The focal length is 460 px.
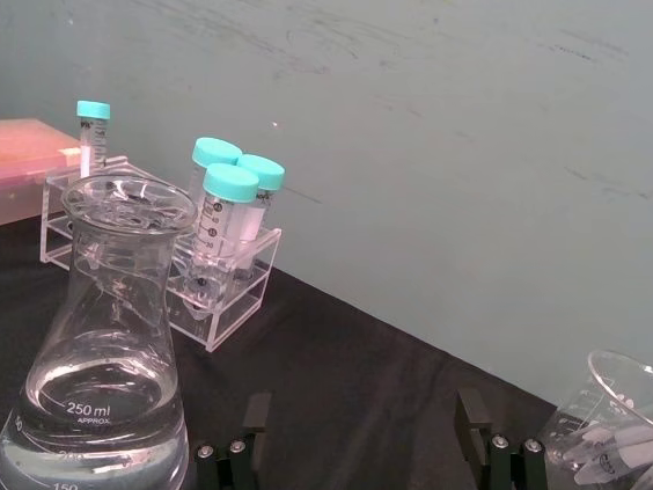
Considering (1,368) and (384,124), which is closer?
(1,368)

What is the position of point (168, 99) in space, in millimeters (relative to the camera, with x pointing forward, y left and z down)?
(761, 264, -244)

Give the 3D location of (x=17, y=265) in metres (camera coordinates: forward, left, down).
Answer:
(0.340, 0.230, 0.016)

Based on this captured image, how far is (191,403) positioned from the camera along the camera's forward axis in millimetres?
282

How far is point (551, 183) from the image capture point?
1.969 ft

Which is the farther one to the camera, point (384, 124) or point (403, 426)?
point (384, 124)

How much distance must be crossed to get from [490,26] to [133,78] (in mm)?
571

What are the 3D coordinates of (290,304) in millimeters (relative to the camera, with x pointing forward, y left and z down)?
(406, 32, 52)

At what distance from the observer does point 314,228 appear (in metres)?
0.75

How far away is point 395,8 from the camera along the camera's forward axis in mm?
594

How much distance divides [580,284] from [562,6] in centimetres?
36.1

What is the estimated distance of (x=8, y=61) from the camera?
2.803 ft

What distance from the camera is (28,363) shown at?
274 mm

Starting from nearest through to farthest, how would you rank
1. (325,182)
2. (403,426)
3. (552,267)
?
(403,426) → (552,267) → (325,182)

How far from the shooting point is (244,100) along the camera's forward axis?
71.3cm

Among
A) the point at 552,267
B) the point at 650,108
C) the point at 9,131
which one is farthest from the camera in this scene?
the point at 552,267

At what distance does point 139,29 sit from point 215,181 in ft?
1.94

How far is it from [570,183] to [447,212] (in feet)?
0.54

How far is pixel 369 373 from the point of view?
1.175 feet

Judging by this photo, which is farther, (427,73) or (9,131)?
(427,73)

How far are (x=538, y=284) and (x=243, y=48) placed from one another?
55.9 cm

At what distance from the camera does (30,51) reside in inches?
32.59

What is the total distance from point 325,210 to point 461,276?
0.764 ft
